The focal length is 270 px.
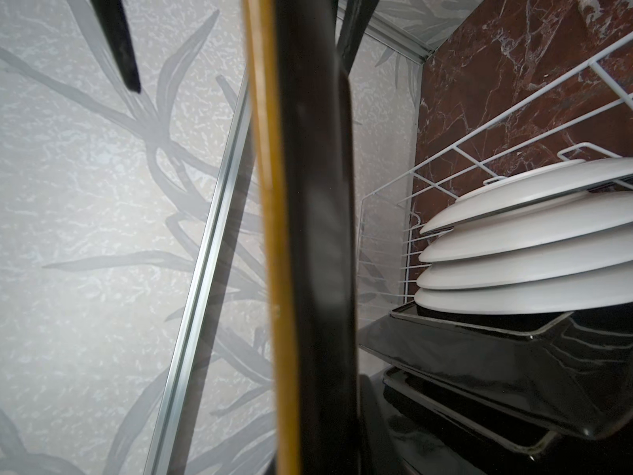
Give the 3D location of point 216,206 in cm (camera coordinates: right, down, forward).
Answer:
(-16.5, -4.9, 46.3)

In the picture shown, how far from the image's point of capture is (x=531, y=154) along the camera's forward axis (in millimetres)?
343

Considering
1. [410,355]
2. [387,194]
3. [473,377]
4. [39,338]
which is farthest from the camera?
[387,194]

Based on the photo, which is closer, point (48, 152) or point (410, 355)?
point (410, 355)

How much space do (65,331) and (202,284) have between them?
18.9 centimetres

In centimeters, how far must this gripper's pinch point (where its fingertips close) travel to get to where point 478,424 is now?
12.6

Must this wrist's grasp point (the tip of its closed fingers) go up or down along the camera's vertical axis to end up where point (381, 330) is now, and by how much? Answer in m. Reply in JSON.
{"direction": "down", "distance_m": 0.031}

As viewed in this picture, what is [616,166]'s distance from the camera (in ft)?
0.53

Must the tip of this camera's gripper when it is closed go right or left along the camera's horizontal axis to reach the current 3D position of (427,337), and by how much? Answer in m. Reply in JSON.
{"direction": "right", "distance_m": 0.077}

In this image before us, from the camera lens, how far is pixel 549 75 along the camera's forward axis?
1.115 feet

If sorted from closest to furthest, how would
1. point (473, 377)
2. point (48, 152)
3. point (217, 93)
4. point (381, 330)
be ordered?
point (473, 377) < point (381, 330) < point (48, 152) < point (217, 93)

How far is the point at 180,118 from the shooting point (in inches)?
19.95

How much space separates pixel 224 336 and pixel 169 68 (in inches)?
18.25

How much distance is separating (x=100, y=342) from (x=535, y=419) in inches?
20.74

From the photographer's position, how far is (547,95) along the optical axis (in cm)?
33.8

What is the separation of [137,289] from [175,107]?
0.996 feet

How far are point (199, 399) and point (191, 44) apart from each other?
600 mm

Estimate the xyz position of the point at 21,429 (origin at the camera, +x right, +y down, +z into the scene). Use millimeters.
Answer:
(-385, 236, 388)

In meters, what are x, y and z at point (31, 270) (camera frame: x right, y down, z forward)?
(-0.401, 0.043, 0.415)

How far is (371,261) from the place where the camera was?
1.914ft

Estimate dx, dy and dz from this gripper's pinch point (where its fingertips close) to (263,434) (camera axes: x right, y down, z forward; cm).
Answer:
(-9.6, 26.8, 37.9)

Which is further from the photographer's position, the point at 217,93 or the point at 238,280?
the point at 217,93

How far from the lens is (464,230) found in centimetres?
21.3

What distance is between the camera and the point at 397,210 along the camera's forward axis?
24.47 inches

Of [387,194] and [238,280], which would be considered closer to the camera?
[238,280]

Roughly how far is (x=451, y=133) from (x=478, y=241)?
1.293 ft

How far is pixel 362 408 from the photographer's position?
0.228ft
